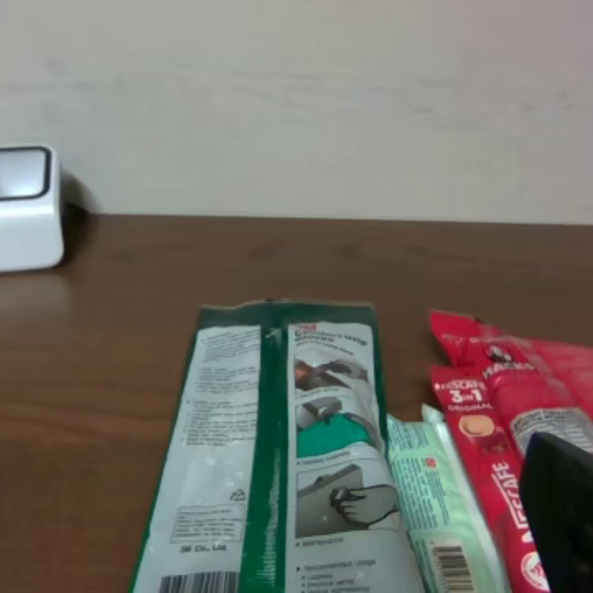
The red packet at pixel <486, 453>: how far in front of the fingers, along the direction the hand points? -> 0.146m.
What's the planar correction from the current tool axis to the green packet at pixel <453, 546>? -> 0.096m to the right / 0.135m down.
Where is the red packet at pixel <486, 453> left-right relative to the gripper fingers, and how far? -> 0.126m to the right.
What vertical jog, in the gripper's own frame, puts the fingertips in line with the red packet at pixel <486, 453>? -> 0.119m down.
